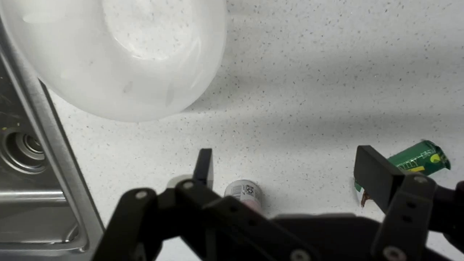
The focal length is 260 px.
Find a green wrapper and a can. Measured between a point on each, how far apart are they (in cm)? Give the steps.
Green wrapper: pixel (422, 160), depth ≈ 34.4 cm
Can: pixel (239, 189), depth ≈ 37.8 cm
Gap in the image plane ≈ 24.2 cm
Depth gap = 37.8 − 34.4 = 3.4 cm
Distance = √(gap in the image plane² + depth gap²) = √(24.2² + 3.4²) = 24.4 cm
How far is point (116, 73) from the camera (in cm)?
31.3
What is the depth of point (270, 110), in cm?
34.9
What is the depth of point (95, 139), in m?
0.39
